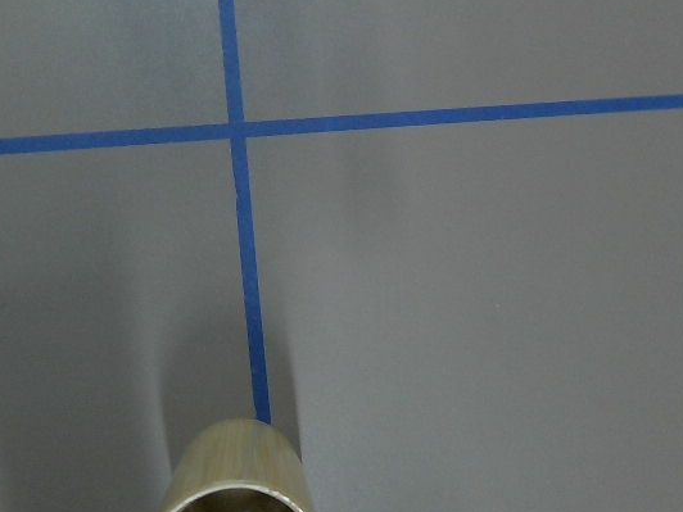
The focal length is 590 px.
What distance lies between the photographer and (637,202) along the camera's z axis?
426 mm

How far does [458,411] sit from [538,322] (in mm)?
82

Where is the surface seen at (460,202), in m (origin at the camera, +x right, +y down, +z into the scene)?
(0.080, -0.036, 0.407)

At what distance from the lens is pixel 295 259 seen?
15.29 inches

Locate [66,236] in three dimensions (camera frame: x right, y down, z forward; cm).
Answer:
(-17.3, -1.2, 36.8)

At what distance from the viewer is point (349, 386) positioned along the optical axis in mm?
390

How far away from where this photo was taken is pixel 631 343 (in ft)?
1.379

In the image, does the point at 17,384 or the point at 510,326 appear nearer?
the point at 17,384

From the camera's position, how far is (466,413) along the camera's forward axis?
400 millimetres

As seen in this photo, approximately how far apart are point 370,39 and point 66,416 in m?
0.314

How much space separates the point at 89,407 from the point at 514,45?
0.371 meters

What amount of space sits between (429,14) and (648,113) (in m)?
0.171

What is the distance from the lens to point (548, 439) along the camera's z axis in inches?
16.07

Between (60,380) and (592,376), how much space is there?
1.156 feet

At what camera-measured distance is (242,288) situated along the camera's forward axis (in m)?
0.382

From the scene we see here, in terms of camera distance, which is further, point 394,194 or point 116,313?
point 394,194

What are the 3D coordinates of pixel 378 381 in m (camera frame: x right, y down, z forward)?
(0.024, 0.083, 0.393)

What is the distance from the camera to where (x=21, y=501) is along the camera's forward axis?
1.168 feet

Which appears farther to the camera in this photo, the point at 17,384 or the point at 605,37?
the point at 605,37

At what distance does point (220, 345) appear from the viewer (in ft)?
1.241

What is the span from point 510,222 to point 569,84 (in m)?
0.107
